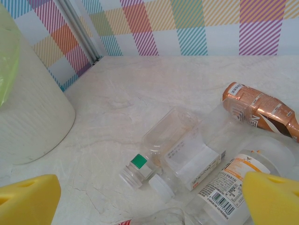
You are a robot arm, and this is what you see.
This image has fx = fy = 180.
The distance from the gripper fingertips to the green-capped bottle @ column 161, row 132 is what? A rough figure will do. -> 0.28 metres
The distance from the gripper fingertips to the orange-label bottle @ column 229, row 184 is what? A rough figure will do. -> 0.17 metres
